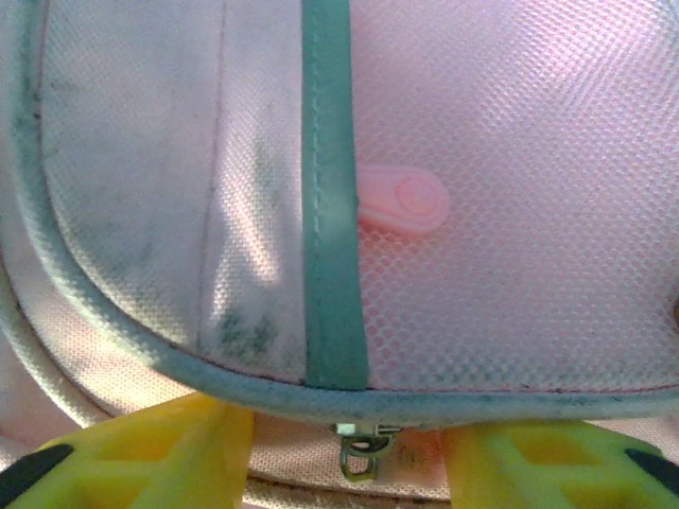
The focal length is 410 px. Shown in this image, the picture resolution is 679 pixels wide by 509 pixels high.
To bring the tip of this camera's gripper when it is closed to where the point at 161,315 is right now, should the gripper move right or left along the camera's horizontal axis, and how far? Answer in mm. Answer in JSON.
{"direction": "left", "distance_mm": 36}

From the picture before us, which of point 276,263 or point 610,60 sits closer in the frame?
point 276,263

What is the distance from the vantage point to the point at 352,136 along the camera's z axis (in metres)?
0.086

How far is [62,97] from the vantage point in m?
0.086

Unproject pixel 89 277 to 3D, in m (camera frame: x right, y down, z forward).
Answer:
(-0.049, 0.005, 0.080)

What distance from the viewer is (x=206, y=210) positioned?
0.289 feet

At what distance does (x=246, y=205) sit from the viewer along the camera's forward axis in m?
0.087

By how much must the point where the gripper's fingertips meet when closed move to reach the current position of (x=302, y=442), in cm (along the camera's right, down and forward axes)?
(-1.0, 1.0, 0.4)

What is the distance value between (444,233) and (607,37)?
2.79 inches

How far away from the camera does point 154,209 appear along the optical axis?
0.087m

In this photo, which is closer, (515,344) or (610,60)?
(515,344)

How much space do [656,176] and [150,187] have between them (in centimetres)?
11.6

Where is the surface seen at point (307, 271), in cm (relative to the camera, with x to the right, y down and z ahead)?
(-0.6, 0.4, 8.1)

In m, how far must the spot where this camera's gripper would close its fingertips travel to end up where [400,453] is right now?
0.019

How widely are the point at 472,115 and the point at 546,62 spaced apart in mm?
28

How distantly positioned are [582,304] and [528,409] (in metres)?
0.031

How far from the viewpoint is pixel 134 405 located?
9.9 centimetres

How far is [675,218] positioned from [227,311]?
10.2 cm

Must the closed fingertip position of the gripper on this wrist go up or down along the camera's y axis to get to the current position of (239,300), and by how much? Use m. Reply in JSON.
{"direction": "up", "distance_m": 0.025}

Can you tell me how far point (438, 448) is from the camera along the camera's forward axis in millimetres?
97

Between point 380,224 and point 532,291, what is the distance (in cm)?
3.6

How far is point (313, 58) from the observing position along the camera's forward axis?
3.52 inches

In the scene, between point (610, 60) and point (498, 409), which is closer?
point (498, 409)

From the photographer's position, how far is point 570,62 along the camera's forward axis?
106 millimetres

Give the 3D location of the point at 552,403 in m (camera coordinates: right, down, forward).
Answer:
(0.037, 0.026, 0.072)
